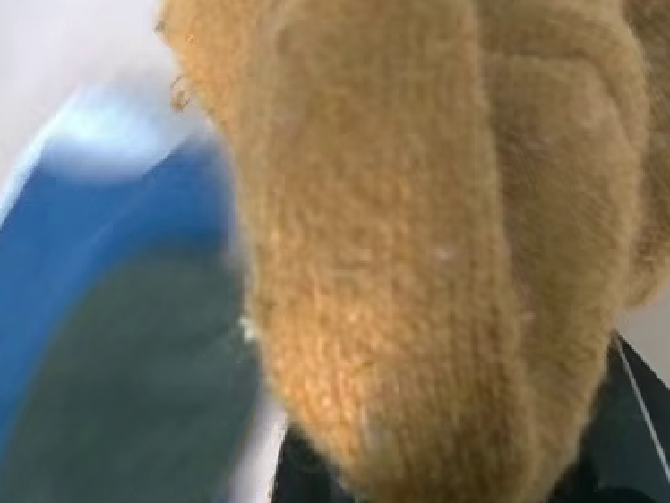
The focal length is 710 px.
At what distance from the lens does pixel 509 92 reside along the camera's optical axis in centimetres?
6.0

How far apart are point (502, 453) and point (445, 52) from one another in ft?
0.105

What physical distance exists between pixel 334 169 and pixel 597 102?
2.5cm

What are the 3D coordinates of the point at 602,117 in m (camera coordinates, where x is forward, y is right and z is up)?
(0.061, 0.024, 0.012)

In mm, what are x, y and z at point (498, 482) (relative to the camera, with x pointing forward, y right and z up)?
(55, 13, -18)

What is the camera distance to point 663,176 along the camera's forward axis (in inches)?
3.04

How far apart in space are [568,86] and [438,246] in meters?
0.021

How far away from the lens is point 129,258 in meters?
0.246

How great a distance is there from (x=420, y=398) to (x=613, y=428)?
0.021m

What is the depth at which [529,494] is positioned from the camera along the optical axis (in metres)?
0.058

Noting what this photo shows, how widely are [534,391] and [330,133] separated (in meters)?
0.027

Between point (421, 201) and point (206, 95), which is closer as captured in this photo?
point (421, 201)

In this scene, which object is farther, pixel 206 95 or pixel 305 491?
pixel 206 95

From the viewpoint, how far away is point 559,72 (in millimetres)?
61

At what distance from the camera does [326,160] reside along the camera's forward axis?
56mm

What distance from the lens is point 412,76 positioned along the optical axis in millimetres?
55

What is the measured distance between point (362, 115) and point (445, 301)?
0.016 metres

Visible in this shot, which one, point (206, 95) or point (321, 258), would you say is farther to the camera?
point (206, 95)

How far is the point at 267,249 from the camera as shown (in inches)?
2.29

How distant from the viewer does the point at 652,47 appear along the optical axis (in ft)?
0.274

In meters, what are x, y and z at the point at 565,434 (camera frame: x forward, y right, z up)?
(0.059, 0.020, -0.015)
